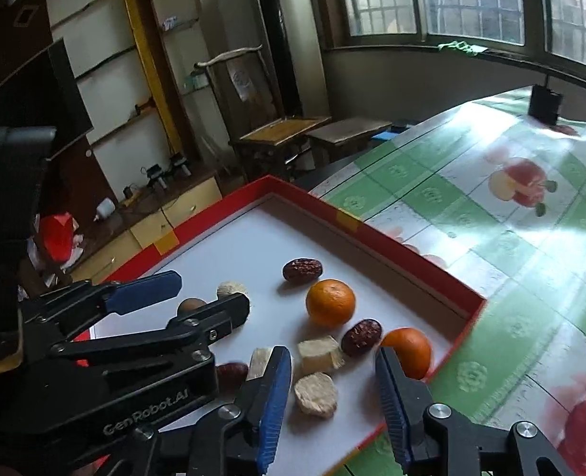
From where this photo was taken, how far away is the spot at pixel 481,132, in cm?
The depth is 32.1 cm.
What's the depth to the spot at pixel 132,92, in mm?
The spot at pixel 132,92 sits about 1517 mm away.
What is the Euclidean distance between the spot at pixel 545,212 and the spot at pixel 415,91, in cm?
Estimated: 142.9 cm.
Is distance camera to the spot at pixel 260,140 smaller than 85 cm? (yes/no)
No
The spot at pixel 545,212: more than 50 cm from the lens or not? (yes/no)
No
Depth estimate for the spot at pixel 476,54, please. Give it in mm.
954 mm, roughly.
